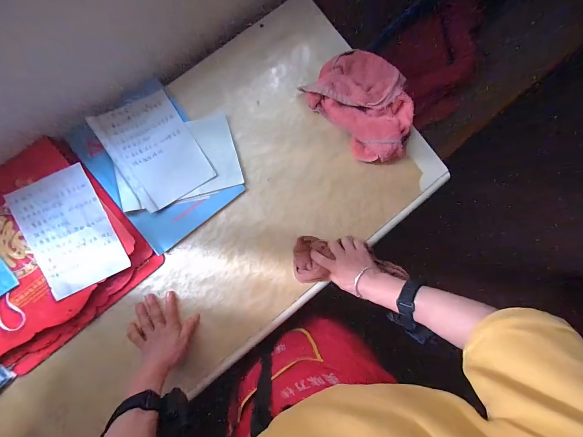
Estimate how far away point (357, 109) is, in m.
0.51
